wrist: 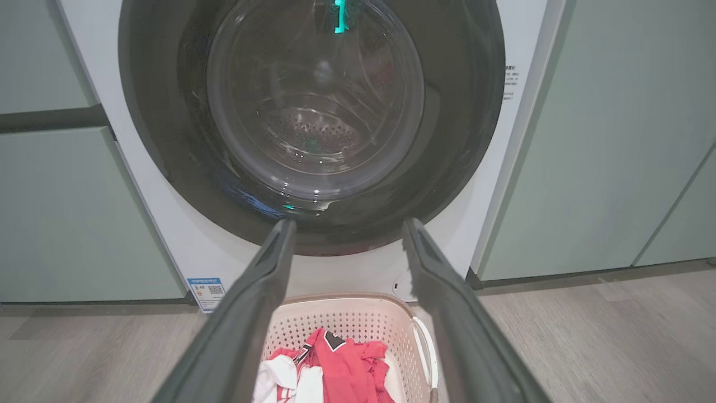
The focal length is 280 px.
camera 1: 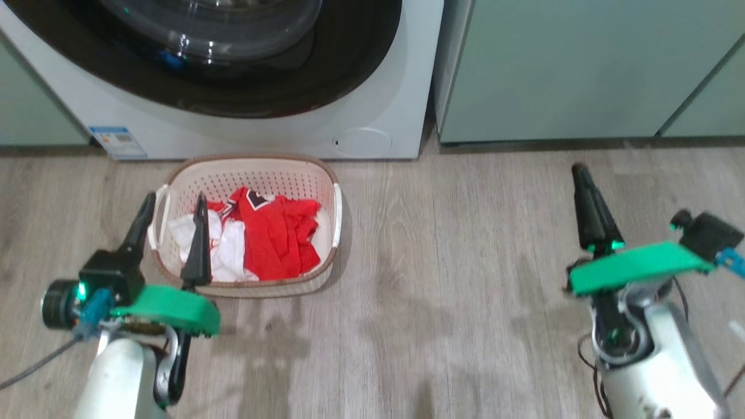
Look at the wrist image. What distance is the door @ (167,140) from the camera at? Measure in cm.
37.7 centimeters.
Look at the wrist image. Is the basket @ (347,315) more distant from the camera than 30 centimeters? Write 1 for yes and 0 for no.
1
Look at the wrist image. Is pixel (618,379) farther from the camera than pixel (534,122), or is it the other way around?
Pixel (618,379).
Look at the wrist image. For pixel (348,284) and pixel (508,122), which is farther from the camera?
Pixel (348,284).
